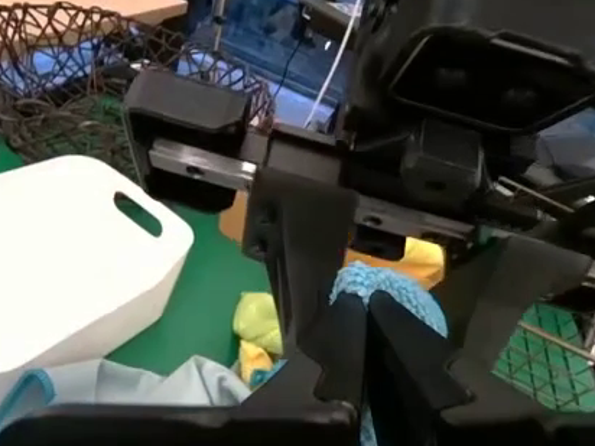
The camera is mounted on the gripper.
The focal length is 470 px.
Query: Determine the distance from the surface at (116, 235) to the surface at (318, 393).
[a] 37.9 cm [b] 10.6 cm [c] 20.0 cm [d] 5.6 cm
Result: a
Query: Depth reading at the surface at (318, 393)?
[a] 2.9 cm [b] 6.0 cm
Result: b
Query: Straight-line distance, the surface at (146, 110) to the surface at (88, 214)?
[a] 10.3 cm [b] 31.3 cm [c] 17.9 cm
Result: b
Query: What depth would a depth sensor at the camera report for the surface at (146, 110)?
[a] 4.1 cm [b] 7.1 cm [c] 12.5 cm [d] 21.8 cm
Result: c
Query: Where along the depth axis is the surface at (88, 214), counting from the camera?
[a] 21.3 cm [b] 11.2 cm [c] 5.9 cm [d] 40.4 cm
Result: d
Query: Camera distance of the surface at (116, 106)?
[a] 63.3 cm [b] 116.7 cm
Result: a
